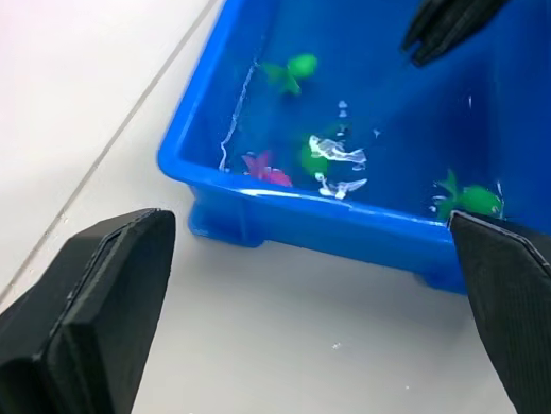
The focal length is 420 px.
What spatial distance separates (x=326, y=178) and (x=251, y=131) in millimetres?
60

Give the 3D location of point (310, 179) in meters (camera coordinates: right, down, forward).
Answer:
(0.021, -0.017, 0.260)

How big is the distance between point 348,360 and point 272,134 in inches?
5.75

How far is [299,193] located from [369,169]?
8.6cm

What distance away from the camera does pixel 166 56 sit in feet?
1.11

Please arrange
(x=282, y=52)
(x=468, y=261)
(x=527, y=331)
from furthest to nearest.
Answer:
(x=282, y=52) → (x=468, y=261) → (x=527, y=331)

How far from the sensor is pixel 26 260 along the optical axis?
0.27 m

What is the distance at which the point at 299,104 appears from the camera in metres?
0.28

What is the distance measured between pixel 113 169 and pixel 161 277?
0.23 meters

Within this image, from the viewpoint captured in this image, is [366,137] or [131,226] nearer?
[131,226]

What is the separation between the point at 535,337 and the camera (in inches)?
2.58

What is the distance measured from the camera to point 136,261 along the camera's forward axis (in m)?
0.07

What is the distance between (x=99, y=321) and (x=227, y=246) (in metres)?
0.20

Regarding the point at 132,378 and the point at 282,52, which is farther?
the point at 282,52

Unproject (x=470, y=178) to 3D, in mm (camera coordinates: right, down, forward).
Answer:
(123, -18, 257)

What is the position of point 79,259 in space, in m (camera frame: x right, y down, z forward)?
(-0.032, 0.009, 0.070)

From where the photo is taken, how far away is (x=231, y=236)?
9.87 inches

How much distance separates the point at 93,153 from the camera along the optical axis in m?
0.31

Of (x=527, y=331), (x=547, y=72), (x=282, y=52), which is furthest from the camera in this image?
(x=282, y=52)

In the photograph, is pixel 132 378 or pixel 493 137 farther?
pixel 493 137

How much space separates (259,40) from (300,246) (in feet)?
0.49

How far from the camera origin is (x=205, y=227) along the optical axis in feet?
0.83

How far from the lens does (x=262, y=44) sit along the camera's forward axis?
0.30 metres
